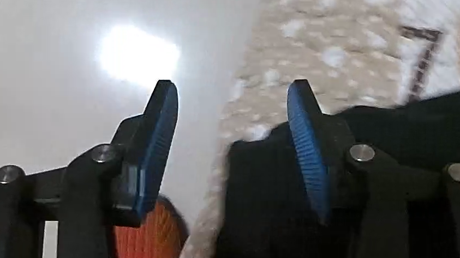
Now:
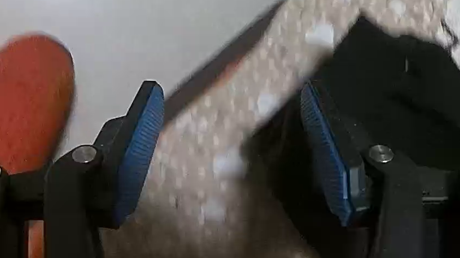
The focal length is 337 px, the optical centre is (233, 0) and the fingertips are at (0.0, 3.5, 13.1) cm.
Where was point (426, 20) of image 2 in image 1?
[377, 45]
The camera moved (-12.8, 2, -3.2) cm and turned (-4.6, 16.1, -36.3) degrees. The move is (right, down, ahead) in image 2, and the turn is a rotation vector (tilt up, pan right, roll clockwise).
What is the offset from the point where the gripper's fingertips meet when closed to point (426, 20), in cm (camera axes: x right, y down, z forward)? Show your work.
In image 1: (377, 45)
Lens distortion: too large to triangulate
Depth ≈ 20.5 cm
Right of the camera ≈ 13.4 cm
Down from the camera ≈ 1.4 cm
From the fingertips = (right, down, depth) − fingertips = (13.4, 1.4, 20.5) − (0.0, 3.5, 13.1) = (13.4, -2.1, 7.4) cm
Between the fingers? no
